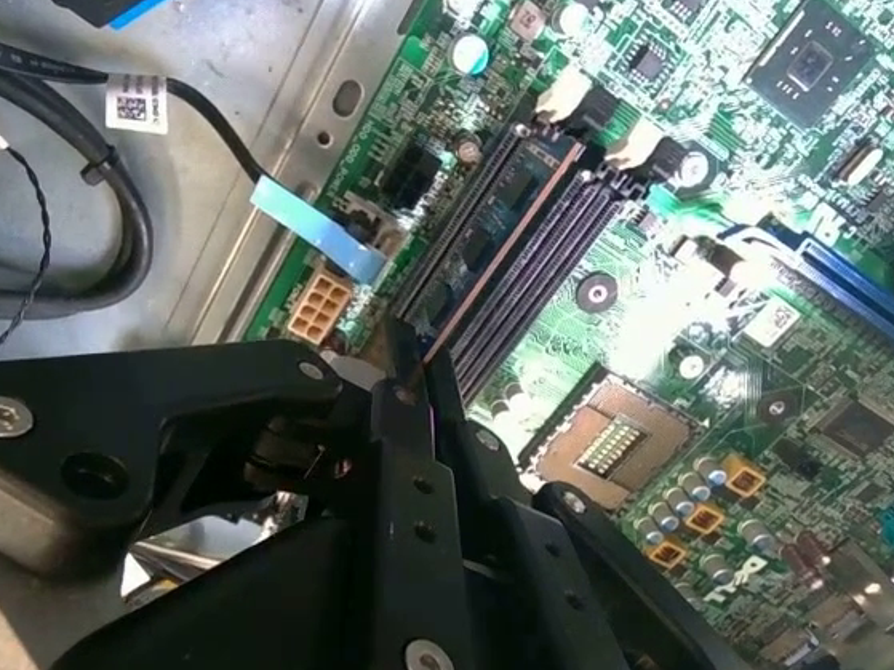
How wide does the hand have to open to take the label at (136, 98)?
=> approximately 1.3 cm
